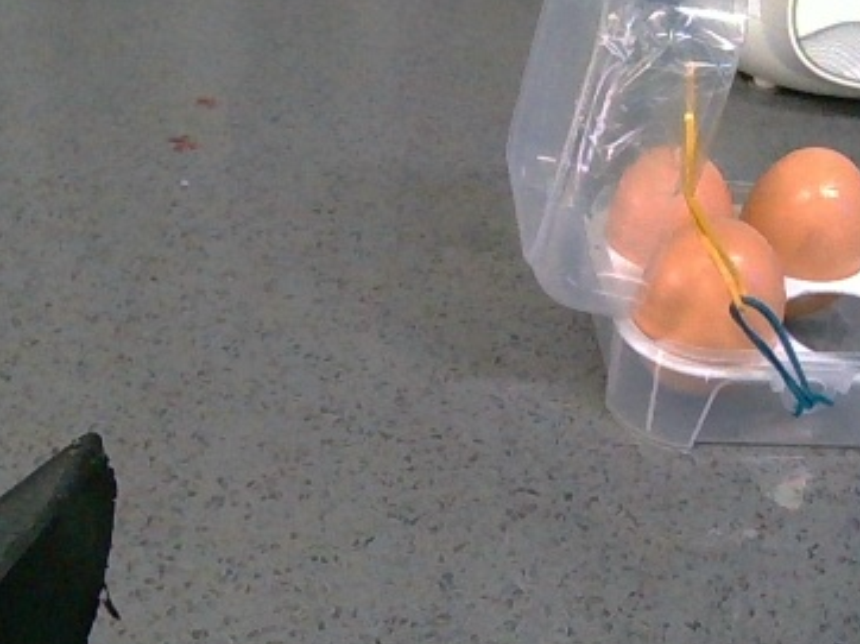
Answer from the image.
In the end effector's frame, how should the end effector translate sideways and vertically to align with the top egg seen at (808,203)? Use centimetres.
Right by 11.5 centimetres, down by 6.0 centimetres.
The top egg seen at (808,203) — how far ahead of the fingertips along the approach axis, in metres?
0.189 metres.
